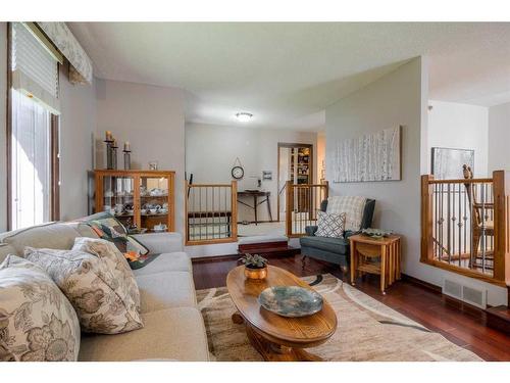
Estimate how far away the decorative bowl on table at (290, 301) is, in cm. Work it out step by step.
Edge pixels: (258, 301), (324, 301)
True size: about 37.4 cm
Size in the image = 324 - 258 = 66 px
Focal length: about 240 px
Distance = focal length * true size / size in the image = 240 * 37.4 / 66 = 136.0 cm
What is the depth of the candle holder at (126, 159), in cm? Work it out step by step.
Edge pixels: (126, 150), (126, 169)
True size: about 27.8 cm
Size in the image = 169 - 150 = 19 px
Distance = focal length * true size / size in the image = 240 * 27.8 / 19 = 351.2 cm
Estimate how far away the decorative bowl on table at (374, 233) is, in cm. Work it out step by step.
Edge pixels: (360, 231), (391, 234)
True size: about 35.7 cm
Size in the image = sqrt((391 - 360)^2 + (234 - 231)^2) = 31 px
Distance = focal length * true size / size in the image = 240 * 35.7 / 31 = 276.4 cm
